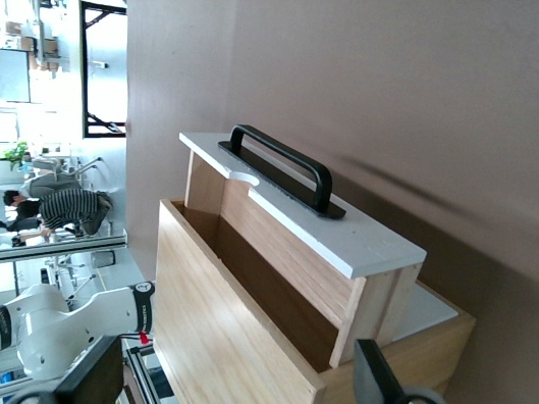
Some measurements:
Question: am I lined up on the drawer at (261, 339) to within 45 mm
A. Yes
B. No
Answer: B.

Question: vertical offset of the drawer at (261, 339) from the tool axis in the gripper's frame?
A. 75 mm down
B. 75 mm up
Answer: A.

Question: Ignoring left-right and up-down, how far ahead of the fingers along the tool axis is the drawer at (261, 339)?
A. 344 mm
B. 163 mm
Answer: B.

